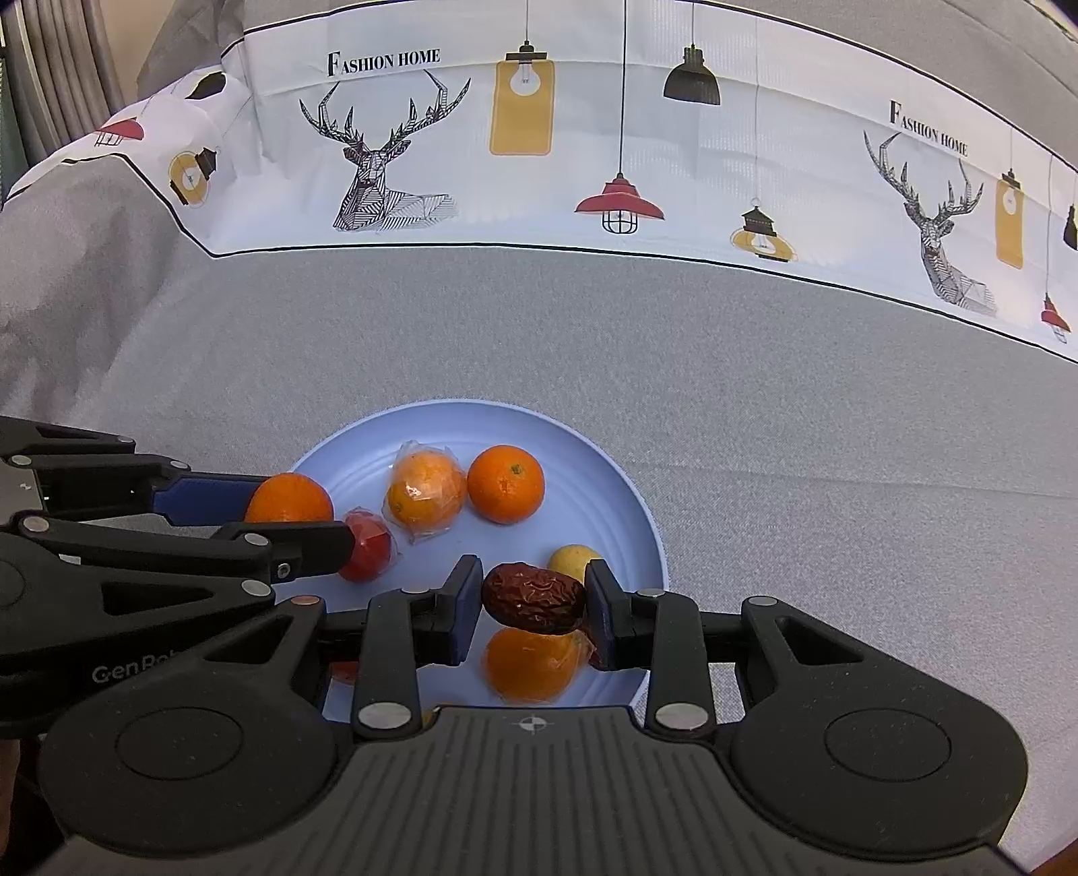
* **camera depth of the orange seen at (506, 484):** 9 inches.
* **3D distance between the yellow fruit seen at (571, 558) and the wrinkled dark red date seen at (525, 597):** 3 inches.
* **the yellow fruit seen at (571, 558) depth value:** 9 inches.
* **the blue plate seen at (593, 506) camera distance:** 10 inches.
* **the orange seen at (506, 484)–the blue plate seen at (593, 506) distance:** 2 inches.
